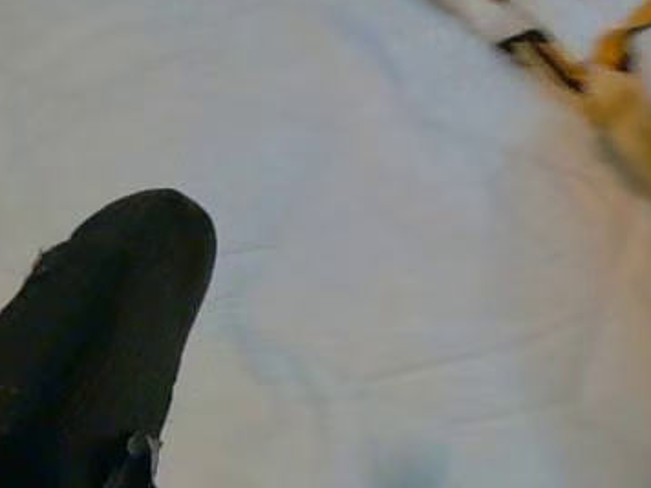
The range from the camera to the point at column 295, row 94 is 0.350 meters.
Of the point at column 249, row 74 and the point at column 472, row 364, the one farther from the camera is the point at column 249, row 74.
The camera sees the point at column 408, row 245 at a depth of 0.288 meters.
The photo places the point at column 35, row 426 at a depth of 0.064 meters.
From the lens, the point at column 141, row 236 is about 0.088 meters away.
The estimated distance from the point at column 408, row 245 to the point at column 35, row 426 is 0.232 meters.
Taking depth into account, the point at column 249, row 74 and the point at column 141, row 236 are 0.291 meters apart.
